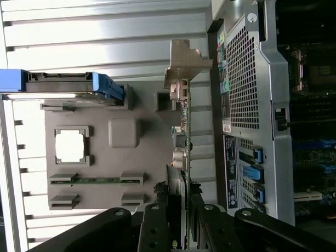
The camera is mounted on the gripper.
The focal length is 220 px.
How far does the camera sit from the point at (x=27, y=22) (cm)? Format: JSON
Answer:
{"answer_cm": 34.8}
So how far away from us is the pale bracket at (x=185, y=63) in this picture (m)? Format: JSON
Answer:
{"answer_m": 0.124}
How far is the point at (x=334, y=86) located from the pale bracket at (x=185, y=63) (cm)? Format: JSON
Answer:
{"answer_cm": 33.3}
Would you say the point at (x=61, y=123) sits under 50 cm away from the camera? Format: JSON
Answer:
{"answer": true}
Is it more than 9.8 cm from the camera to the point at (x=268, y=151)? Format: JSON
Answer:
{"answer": true}
